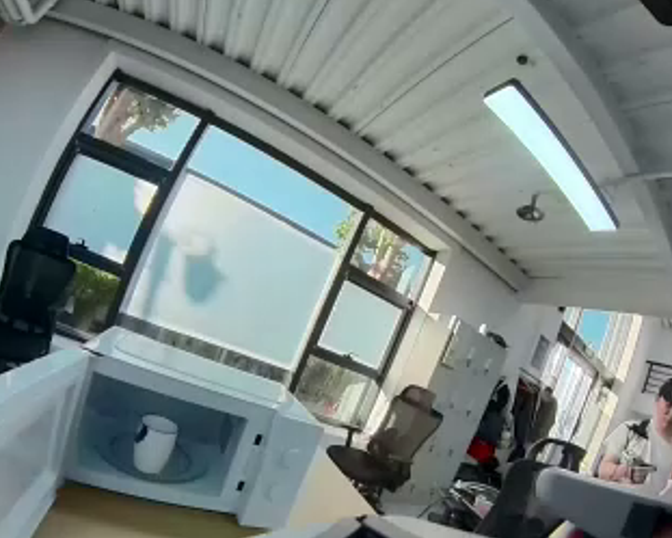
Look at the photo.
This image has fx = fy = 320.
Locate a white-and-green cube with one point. I can't find the white-and-green cube in this picture.
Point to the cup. column 152, row 444
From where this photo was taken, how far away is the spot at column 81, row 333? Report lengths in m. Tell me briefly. Roughly 2.34 m.
